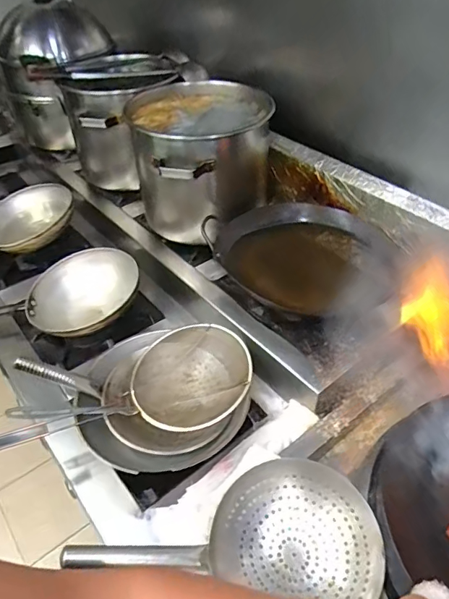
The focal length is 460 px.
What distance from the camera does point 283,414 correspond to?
2.912ft

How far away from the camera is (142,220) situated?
50.05 inches

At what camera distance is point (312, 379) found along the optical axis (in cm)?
83.5

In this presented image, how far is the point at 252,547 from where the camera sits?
0.71m

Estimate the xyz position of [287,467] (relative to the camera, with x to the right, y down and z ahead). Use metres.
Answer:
(0.104, 0.277, 0.755)

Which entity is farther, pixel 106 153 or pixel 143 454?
pixel 106 153

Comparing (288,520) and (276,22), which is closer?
(288,520)

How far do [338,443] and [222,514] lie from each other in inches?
10.98

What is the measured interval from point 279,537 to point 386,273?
0.55m

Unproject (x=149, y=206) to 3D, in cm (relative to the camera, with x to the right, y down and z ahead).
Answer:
(-20.5, -25.3, 123.6)

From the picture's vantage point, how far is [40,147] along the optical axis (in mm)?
1518

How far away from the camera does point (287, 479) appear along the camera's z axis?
754 millimetres

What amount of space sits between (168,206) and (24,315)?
43.9 centimetres

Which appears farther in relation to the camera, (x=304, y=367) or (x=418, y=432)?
(x=304, y=367)

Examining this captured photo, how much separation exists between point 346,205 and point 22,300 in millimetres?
821

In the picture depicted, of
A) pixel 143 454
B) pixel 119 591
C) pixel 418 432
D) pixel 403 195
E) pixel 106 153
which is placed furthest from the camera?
pixel 106 153

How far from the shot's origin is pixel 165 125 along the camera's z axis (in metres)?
1.10

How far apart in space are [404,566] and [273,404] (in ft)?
1.20

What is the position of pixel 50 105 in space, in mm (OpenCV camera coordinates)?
(-544, -606, 1411)

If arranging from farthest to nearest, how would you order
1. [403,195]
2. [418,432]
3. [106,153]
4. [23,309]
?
[106,153] → [23,309] → [403,195] → [418,432]

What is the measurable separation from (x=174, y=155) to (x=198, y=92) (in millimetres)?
261

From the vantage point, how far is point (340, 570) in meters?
0.68

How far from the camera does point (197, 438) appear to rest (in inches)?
32.33
